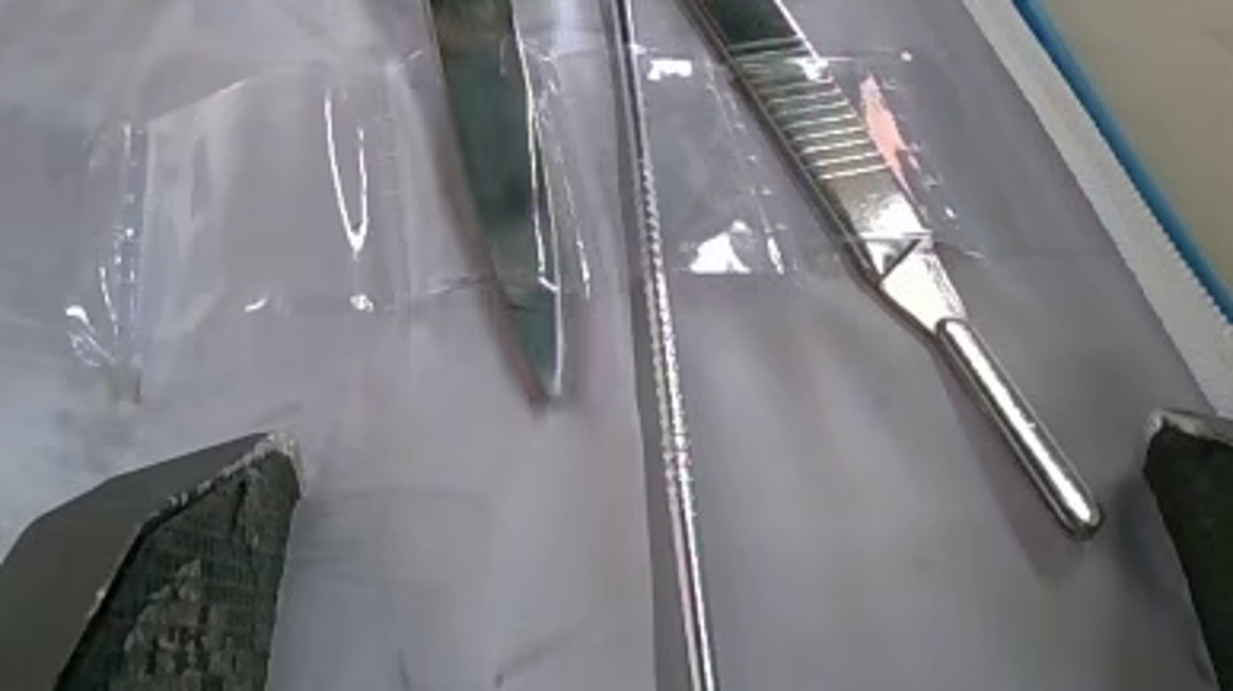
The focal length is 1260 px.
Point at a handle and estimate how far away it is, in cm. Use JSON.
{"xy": [1008, 409], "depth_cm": 10.5}
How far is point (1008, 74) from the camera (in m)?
0.136
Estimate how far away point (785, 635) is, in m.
0.094
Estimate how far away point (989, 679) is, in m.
0.091
